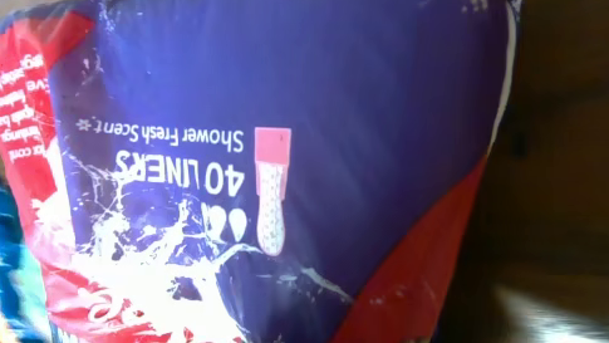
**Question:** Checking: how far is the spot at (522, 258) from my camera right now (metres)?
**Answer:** Around 0.085 metres.

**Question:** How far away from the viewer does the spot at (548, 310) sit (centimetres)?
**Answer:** Around 8.3 centimetres.

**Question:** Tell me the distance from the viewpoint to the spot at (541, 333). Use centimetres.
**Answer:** Around 8.5 centimetres.

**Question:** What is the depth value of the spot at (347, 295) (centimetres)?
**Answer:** Around 6.5 centimetres.

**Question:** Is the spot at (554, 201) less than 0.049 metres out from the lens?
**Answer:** No.

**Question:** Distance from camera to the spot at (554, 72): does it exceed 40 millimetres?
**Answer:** Yes.

